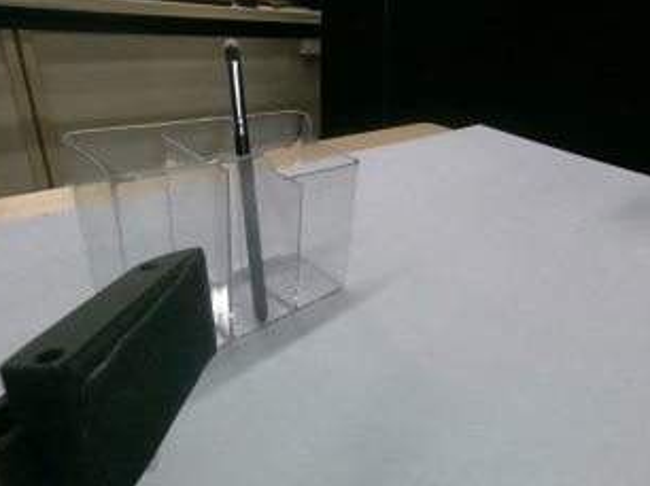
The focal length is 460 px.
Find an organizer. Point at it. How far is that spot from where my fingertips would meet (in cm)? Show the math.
Where the fingertips would meet: at (430, 264), depth ≈ 11.4 cm
Organizer: at (292, 223), depth ≈ 23.7 cm
Forward = object depth − fingertip depth = 23.7 − 11.4 = 12.3 cm
Right of the fingertips ≈ -6.1 cm
Down from the fingertips ≈ -1.3 cm
Total distance = √(forward² + right² + down²) = √(12.3² + (-6.1)² + (-1.3)²) = 13.8 cm
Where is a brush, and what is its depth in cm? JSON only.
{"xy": [243, 179], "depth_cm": 20.4}
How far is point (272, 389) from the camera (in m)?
0.22
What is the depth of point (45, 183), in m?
1.27
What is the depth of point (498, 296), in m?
0.32
